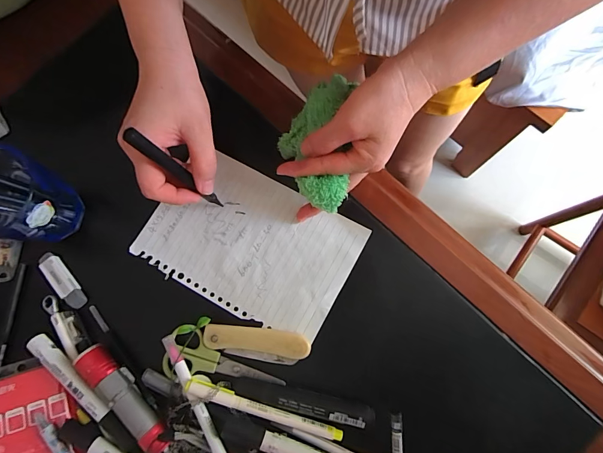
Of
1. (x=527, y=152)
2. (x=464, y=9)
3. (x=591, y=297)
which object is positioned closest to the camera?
(x=464, y=9)

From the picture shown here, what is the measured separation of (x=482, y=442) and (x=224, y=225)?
1.022ft

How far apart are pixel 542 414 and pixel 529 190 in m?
1.250

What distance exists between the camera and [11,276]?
1.192 feet

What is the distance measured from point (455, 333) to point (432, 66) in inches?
9.29

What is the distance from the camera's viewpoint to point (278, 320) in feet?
1.114

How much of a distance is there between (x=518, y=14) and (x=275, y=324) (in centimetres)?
31.3

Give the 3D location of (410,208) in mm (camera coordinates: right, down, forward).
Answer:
(112, -19, 361)

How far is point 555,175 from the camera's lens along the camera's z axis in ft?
4.274

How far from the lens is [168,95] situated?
0.924 ft

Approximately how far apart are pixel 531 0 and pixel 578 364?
12.05 inches

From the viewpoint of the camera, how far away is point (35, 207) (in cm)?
29.9

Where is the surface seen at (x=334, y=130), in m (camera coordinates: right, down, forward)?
(0.027, -0.079, 0.287)

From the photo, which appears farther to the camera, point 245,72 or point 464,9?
point 245,72

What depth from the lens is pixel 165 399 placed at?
32.1 centimetres

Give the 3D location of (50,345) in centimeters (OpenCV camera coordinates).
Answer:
(-23.5, 11.1, 32.7)

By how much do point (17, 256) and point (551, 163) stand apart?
161.3cm

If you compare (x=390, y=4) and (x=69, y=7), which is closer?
(x=390, y=4)

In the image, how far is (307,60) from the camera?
0.557 metres

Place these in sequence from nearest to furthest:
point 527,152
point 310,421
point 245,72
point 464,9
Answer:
1. point 464,9
2. point 310,421
3. point 245,72
4. point 527,152

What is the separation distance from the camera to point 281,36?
1.731 ft

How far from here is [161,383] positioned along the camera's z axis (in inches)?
12.80
